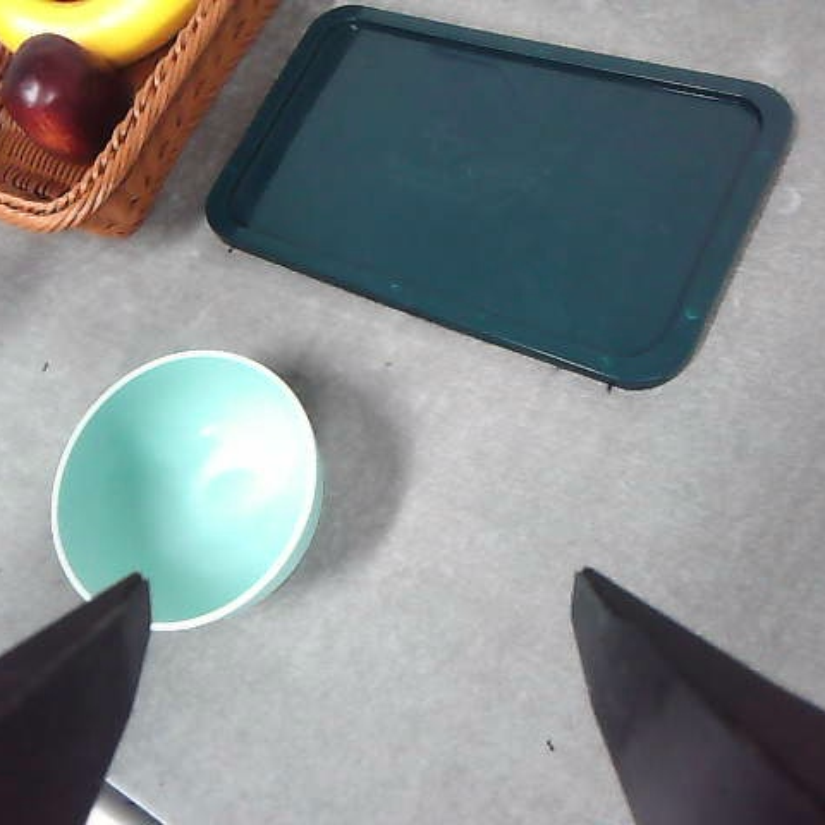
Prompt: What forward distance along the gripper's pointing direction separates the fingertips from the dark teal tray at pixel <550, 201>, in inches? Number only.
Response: 11.2

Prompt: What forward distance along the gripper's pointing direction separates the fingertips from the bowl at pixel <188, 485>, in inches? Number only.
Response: 9.4

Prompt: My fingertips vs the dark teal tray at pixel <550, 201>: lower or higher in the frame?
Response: lower

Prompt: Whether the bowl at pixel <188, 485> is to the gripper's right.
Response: no

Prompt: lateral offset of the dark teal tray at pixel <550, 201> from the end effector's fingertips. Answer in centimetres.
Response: 9.2 to the right

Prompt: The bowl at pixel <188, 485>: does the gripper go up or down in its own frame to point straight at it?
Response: down

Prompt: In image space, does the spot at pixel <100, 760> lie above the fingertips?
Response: no

